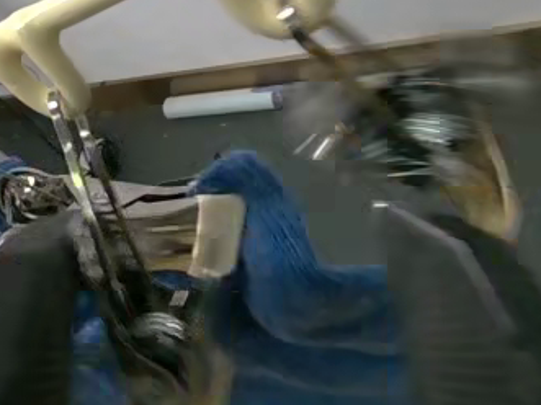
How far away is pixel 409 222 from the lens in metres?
0.095

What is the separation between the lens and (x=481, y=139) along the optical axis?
12.9 centimetres

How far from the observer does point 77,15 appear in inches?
4.13

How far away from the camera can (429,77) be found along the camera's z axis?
127 mm

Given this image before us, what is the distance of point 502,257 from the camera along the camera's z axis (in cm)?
8.3

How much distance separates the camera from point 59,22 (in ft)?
0.346

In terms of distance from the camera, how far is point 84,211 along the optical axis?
0.091 metres
